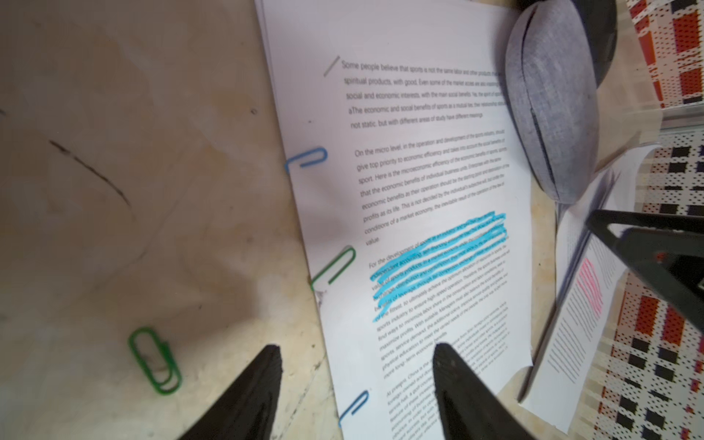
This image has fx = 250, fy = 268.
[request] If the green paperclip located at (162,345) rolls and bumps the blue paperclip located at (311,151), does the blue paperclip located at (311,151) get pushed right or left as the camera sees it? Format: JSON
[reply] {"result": "right"}
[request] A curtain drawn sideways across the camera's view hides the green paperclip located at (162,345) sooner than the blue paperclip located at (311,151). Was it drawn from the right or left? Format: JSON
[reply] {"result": "left"}
